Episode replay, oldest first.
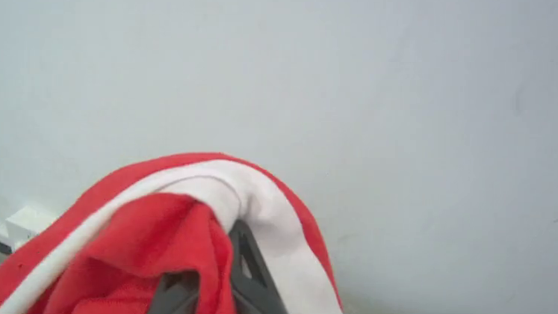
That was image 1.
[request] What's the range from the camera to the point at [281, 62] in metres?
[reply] 0.415
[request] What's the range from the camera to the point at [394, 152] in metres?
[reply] 0.432
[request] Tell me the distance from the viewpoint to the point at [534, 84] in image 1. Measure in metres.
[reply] 0.374
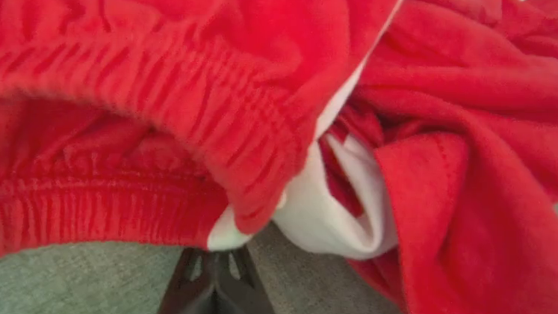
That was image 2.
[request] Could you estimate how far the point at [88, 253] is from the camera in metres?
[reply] 0.086
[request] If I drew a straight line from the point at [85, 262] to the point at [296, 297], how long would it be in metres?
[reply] 0.057
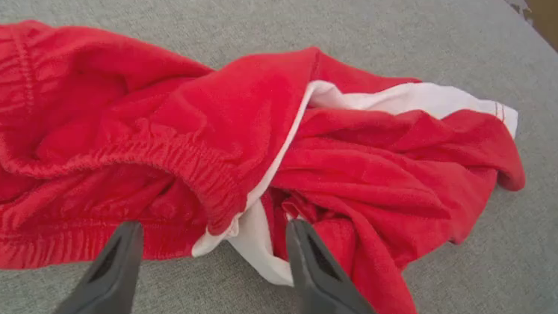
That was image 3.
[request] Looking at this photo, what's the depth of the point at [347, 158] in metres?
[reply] 0.163
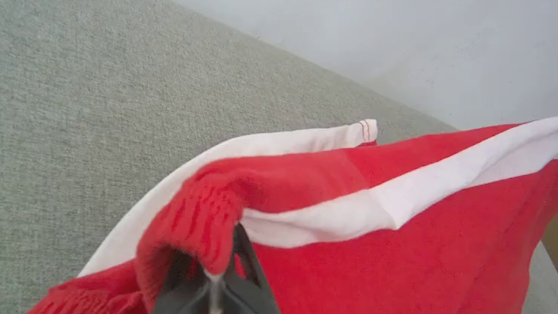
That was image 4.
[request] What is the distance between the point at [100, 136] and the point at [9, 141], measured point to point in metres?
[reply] 0.038
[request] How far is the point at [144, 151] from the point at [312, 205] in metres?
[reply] 0.085
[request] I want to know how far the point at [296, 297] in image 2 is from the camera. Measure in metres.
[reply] 0.102
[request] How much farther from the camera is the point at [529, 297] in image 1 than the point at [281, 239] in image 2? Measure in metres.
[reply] 0.369
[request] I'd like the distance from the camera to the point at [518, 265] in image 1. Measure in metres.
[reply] 0.460
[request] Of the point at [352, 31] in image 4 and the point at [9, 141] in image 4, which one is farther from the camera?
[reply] point at [352, 31] in image 4
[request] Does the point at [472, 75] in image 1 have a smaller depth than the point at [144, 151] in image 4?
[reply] nope
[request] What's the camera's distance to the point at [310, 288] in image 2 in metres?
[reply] 0.105
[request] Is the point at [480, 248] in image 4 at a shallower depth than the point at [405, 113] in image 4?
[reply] yep
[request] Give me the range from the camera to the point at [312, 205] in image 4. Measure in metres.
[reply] 0.158
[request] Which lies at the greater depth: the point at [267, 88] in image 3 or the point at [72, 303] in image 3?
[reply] point at [267, 88] in image 3
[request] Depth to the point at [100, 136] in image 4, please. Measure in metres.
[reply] 0.164
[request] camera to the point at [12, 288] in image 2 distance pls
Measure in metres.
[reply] 0.077
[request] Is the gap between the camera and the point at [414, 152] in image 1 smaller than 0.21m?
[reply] nope
